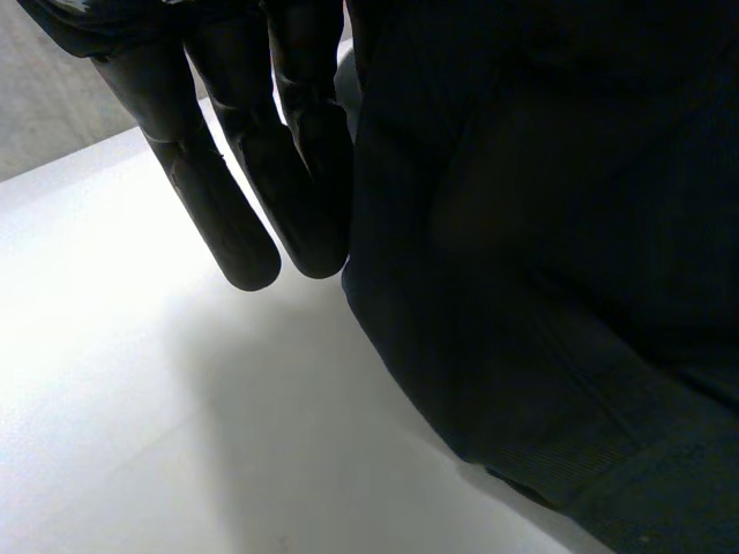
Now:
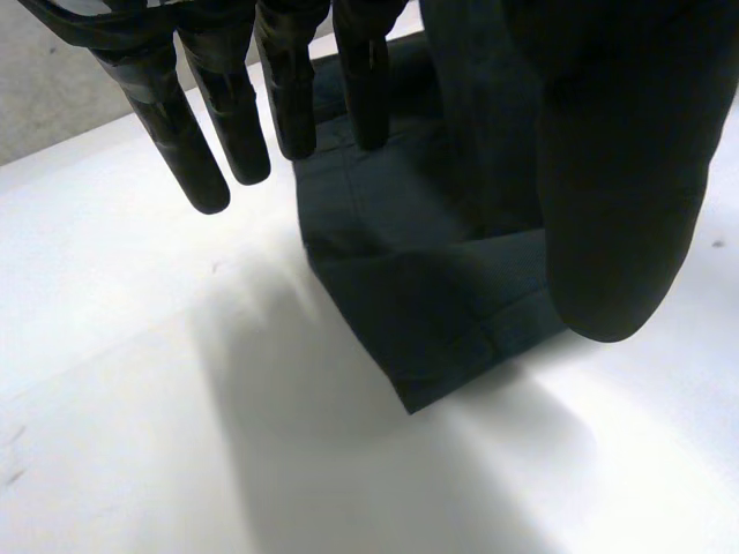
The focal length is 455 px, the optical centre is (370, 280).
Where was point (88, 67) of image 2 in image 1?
out of view
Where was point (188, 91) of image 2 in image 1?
[26, 173]
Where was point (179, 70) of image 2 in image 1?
[11, 149]
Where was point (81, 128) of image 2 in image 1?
out of view
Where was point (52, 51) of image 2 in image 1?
out of view
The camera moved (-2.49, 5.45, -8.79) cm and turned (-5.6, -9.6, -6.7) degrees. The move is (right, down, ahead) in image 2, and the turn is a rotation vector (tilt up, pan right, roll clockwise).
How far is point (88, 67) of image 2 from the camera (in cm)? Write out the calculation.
Match in image 1: out of view, so can't triangulate
Depth ~ 59.3 cm
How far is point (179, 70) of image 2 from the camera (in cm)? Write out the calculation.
Match in image 1: (11, 149)
Lens distortion: small
Corrected for the turn = (11, 149) rotated by (5.6, 9.6, 6.7) degrees = (129, 82)
Parallax in x = 129 - 179 = -50 px
Pixels from centre = 129 - 370 = -241 px
Depth = (focal length * move right - pixels from centre * move ahead) / parallax = (455 * (-2.49) - (-241) * (-8.79)) / (-50) = (-1132.95 - 2118.39) / (-50) = -3251.34 / (-50) = 65.0 cm
